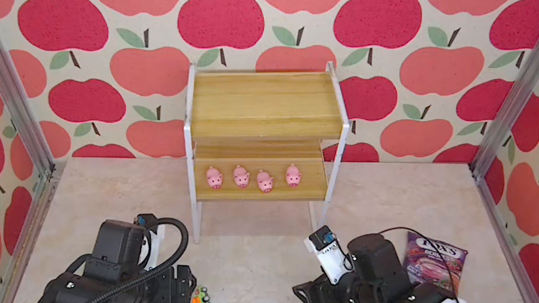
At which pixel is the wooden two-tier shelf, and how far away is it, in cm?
(268, 135), 82.3 cm
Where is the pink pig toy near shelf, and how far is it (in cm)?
(293, 175), 96.3 cm
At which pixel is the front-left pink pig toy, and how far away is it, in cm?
(213, 177), 95.8 cm
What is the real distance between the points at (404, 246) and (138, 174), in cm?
70.5
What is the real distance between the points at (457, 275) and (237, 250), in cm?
49.1
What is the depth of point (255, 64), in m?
1.055
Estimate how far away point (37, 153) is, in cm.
121.4
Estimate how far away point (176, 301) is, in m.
0.712
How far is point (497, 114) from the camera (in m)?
1.133
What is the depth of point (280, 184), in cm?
97.8
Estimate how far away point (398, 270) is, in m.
0.666
